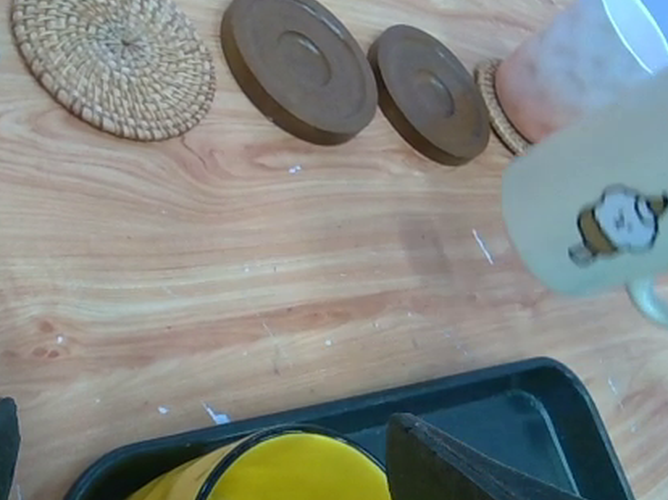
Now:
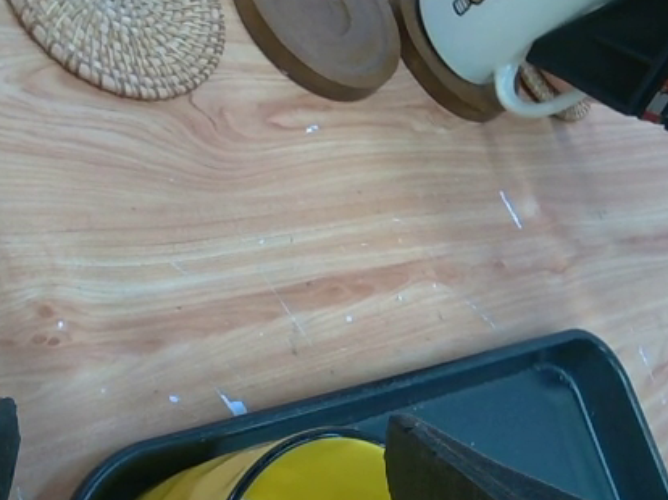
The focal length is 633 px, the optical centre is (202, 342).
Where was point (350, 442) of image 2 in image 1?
[317, 439]
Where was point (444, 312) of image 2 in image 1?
[418, 339]
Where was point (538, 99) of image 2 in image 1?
[509, 146]
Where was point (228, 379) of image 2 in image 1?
[214, 394]
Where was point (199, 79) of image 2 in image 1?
[191, 123]
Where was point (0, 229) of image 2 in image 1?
[8, 253]
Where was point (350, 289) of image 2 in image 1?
[330, 315]
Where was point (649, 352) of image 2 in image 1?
[618, 382]
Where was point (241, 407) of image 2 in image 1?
[224, 418]
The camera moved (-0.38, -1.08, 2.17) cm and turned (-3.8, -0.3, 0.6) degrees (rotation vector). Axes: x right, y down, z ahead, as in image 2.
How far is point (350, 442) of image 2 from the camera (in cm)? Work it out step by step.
Same point in image 1: (317, 439)
Lens distortion: small
Corrected for the turn = (317, 439) rotated by (3.8, 0.3, -0.6) degrees = (320, 395)
Disparity in y = 395 - 442 = -47 px
Pixels from centre = 395 - 342 = 53 px
Depth = (focal length · move down - pixels from centre · move ahead) / disparity = (633 · (-1.08) - 53 · 2.17) / (-47) = (-683.64 - 115.01) / (-47) = -798.65 / (-47) = 17.0 cm
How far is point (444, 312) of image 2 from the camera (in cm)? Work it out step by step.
Same point in image 1: (418, 339)
Lens distortion: small
Corrected for the turn = (418, 339) rotated by (3.8, 0.3, -0.6) degrees = (422, 295)
Disparity in x = 422 - 444 = -22 px
Pixels from centre = 422 - 202 = 220 px
Depth = (focal length · move right - pixels from centre · move ahead) / disparity = (633 · (-0.38) - 220 · 2.17) / (-22) = (-240.54 - 477.4) / (-22) = -717.94 / (-22) = 32.6 cm
